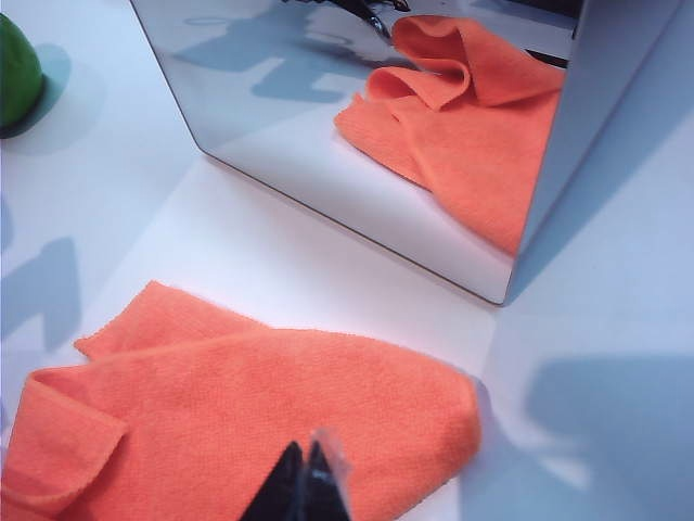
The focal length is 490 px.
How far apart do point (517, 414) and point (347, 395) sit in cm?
6.9

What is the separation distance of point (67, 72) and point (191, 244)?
0.195 m

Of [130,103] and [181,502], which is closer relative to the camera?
[181,502]

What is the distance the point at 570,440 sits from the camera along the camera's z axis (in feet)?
0.623

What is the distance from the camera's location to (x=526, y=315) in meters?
0.211

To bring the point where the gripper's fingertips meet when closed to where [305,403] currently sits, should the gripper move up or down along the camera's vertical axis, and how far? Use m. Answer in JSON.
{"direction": "down", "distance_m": 0.024}

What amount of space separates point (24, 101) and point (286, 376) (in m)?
0.282

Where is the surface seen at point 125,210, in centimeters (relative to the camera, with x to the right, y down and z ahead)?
(-13.5, -2.9, 29.4)

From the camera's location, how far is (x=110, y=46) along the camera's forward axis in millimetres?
357

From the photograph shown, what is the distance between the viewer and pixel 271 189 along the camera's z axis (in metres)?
0.272

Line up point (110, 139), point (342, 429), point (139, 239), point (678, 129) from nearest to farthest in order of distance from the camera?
point (342, 429), point (678, 129), point (139, 239), point (110, 139)

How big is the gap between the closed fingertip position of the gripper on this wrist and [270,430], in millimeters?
122

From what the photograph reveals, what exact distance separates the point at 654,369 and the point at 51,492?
10.17 inches

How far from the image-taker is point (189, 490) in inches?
8.19

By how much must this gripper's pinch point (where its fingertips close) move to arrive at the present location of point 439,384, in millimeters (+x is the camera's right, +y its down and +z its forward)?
(42, 11, 95)

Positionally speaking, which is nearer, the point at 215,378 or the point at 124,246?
the point at 215,378

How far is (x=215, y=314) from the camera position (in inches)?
9.30

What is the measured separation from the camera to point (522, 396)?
200 millimetres

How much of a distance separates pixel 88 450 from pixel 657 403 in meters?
0.234

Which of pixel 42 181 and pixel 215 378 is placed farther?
pixel 42 181

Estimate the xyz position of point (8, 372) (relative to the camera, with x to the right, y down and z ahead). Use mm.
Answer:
(-190, 63, 272)

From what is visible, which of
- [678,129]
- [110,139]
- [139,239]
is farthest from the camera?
[110,139]

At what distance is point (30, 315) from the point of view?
11.12 inches

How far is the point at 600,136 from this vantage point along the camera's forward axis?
9.10 inches

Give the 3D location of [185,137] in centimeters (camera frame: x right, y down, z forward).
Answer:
(-10.2, -7.4, 30.3)

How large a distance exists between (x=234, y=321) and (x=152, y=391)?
0.047 metres

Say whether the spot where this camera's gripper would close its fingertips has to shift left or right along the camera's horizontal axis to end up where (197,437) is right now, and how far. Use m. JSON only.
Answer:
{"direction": "left", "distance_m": 0.058}
